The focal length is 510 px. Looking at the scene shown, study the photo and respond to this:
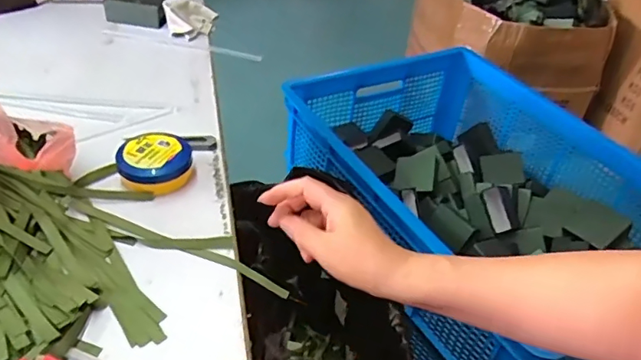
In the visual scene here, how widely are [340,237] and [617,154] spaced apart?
85.2 cm

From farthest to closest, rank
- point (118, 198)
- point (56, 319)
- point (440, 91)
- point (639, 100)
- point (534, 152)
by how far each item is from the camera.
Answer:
point (639, 100) → point (440, 91) → point (534, 152) → point (118, 198) → point (56, 319)

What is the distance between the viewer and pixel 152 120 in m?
0.604

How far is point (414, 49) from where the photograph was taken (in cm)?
200.5

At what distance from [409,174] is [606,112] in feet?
3.631

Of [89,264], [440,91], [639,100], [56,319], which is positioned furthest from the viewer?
[639,100]

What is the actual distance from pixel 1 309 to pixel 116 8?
0.553 metres

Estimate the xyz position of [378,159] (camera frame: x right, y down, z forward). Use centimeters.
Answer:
(13.6, -4.8, 118.8)

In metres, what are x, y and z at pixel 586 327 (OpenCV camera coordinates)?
(0.199, 0.110, 0.378)

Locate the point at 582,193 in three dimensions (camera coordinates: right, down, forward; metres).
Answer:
(0.589, 0.030, 1.138)

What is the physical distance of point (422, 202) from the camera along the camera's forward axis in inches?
43.69

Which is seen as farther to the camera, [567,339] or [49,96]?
[49,96]

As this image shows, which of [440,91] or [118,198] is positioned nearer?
[118,198]

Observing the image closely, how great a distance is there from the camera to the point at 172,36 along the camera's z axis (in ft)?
2.543

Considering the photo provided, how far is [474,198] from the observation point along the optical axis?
1.017 m

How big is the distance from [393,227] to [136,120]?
47.9cm

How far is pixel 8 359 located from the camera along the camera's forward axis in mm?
357

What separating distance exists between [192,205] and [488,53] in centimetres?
137.2

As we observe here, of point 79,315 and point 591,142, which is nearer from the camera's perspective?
point 79,315

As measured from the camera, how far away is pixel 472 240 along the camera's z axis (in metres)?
1.021

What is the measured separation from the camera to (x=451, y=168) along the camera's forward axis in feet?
4.037

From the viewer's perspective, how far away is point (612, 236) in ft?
3.238

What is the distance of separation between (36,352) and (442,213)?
81.3 cm
